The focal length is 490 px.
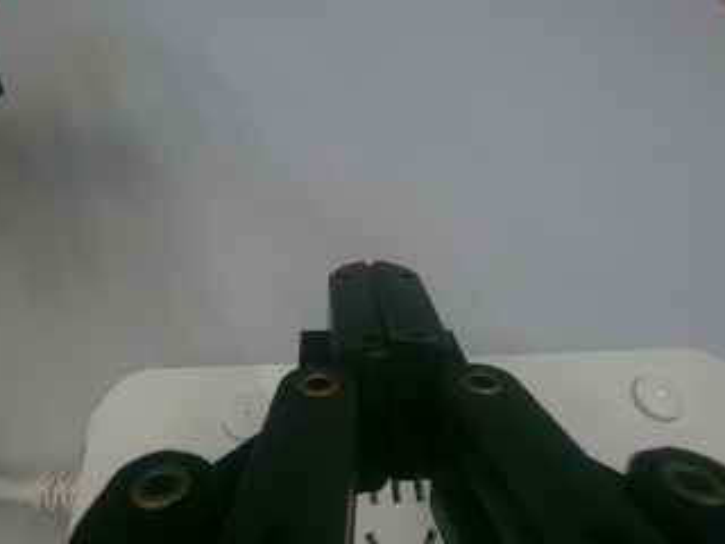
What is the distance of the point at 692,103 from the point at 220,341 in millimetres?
305

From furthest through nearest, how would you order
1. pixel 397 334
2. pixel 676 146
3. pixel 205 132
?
pixel 676 146, pixel 205 132, pixel 397 334

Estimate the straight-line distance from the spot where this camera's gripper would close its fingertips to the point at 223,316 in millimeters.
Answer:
105

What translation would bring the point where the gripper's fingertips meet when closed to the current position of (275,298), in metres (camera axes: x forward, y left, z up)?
(0.095, 0.036, -0.005)

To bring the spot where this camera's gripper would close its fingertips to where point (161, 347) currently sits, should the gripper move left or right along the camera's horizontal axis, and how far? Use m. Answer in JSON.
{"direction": "left", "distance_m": 0.078}

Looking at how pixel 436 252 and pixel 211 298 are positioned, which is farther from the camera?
pixel 436 252

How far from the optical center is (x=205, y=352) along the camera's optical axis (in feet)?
0.625

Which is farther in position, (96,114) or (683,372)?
(96,114)

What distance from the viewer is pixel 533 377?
0.162 m

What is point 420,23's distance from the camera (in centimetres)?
34.4

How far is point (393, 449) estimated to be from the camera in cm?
7.5

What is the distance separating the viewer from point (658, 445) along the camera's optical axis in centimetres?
15.3

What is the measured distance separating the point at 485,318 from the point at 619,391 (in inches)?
2.36

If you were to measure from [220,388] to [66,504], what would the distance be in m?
0.054

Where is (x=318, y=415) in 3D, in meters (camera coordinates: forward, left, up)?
(0.062, 0.006, -0.018)

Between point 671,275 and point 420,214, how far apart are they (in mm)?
114

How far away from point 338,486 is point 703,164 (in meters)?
0.302

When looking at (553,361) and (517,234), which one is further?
(517,234)

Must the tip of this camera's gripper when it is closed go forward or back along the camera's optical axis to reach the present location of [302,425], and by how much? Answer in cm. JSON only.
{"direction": "back", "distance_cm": 5.3}

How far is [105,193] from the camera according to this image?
232 millimetres

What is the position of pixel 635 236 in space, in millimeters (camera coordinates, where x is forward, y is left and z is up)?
(245, -128, 17)

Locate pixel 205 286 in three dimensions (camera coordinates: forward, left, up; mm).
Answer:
(208, 68, -6)

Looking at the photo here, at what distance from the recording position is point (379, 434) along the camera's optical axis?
0.245ft

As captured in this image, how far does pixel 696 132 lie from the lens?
0.294 metres

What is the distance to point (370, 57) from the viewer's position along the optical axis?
12.43 inches

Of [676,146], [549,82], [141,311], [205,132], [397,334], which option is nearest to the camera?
[397,334]

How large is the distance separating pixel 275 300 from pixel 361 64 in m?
0.180
